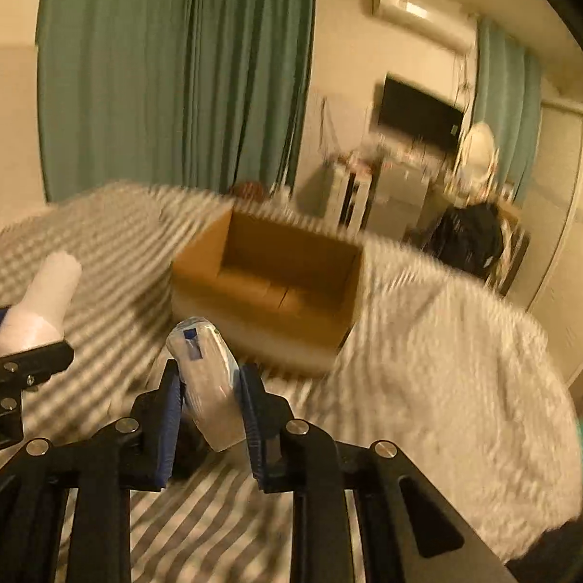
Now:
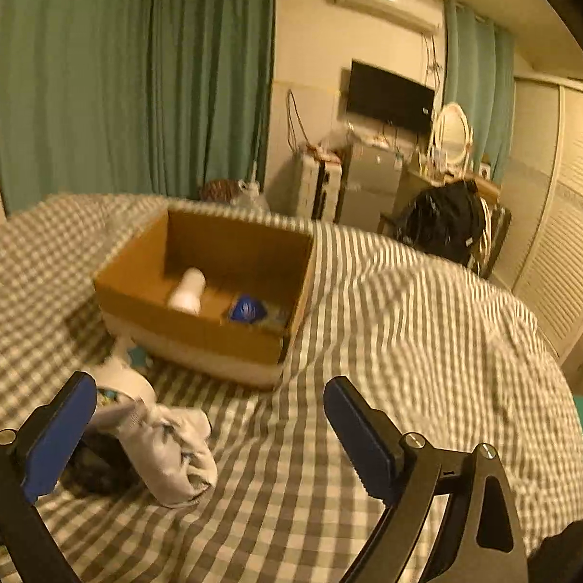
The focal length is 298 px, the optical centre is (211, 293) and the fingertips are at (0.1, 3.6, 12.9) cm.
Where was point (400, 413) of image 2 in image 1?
[429, 406]
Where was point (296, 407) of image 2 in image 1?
[349, 393]
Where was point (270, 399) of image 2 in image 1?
[324, 384]
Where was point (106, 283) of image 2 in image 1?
[183, 270]
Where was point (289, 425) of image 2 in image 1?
[346, 407]
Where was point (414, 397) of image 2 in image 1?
[439, 394]
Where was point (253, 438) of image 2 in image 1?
[314, 415]
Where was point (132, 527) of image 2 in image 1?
[214, 493]
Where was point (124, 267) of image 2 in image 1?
[198, 257]
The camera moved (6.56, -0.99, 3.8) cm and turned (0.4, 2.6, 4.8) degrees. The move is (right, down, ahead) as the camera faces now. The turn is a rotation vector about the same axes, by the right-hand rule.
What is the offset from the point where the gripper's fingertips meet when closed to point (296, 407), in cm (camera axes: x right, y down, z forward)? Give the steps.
Match in image 1: (349, 393)
Lens distortion: too large to triangulate
Depth by eye ≈ 26.4 cm
Right of the camera ≈ 8.2 cm
Down from the camera ≈ 11.0 cm
From the fingertips = (right, down, depth) - fingertips = (8.2, 11.0, 26.4) - (0.1, 3.6, 12.9) = (8.1, 7.4, 13.5) cm
Between the fingers? no
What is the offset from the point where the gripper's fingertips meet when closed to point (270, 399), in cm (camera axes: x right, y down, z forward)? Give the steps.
Match in image 1: (324, 384)
Lens distortion: too large to triangulate
Depth by eye ≈ 29.7 cm
Right of the camera ≈ 6.3 cm
Down from the camera ≈ 11.2 cm
From the fingertips = (right, down, depth) - fingertips = (6.3, 11.2, 29.7) - (0.1, 3.6, 12.9) = (6.2, 7.6, 16.8) cm
Between the fingers? no
